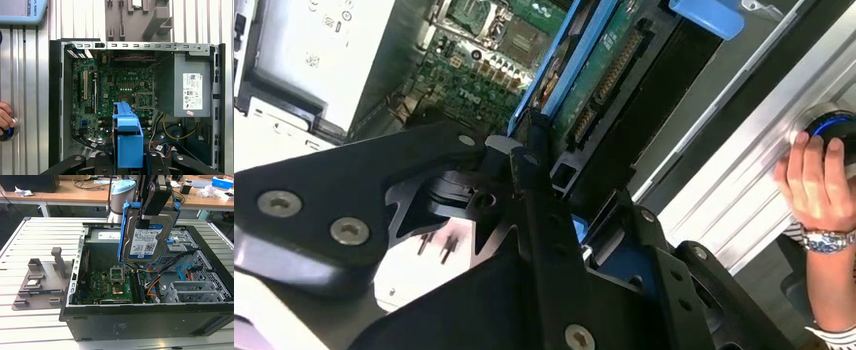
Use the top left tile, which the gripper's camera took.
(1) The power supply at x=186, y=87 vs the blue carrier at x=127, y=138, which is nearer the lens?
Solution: The blue carrier.
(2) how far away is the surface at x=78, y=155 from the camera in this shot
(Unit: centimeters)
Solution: 11.1cm.
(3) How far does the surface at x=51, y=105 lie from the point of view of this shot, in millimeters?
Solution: 286mm.
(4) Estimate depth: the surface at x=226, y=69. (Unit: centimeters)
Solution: 47.4cm.
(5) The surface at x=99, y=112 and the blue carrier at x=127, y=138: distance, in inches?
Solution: 13.0in.
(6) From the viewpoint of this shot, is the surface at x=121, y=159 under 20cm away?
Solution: Yes.
